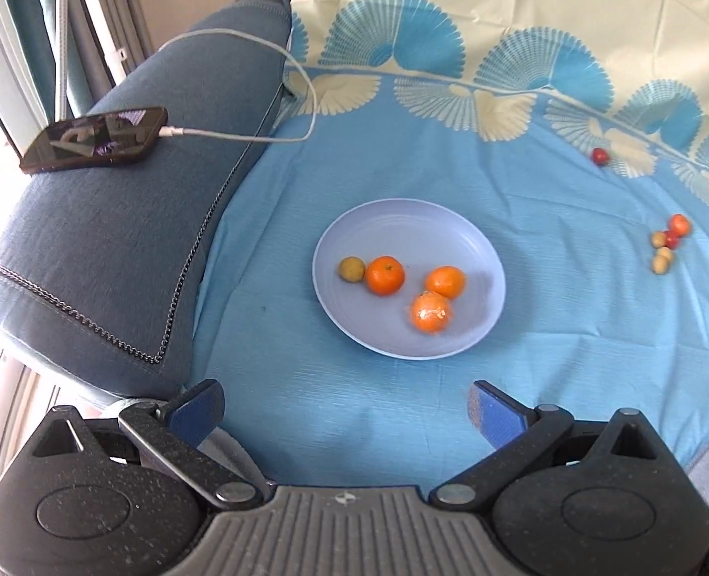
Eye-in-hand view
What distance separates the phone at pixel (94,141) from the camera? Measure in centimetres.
The depth of the phone at pixel (94,141) is 27.0 cm.
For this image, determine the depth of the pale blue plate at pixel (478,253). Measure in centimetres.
In camera coordinates, the pale blue plate at pixel (478,253) has a depth of 39.9 cm.
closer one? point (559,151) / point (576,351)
Of point (576,351) and point (559,151), the one nearer the lens is point (576,351).
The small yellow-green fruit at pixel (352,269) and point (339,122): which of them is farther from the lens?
Between the small yellow-green fruit at pixel (352,269) and point (339,122), the greater distance from the camera belongs to point (339,122).
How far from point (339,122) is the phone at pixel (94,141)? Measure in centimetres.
From the phone at pixel (94,141) to point (339,122) it is 37.9 cm.
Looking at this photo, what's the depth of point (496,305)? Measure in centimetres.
Measured from the camera, point (496,305) is 35.9 cm away.
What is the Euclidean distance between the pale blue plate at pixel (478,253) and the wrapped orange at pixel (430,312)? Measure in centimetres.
The segment joining the pale blue plate at pixel (478,253) and the wrapped orange at pixel (430,312) has a length of 10.8 cm.
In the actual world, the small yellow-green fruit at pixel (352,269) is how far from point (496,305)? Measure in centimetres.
distance from the small yellow-green fruit at pixel (352,269) to point (496,305) is roughly 15.0 cm
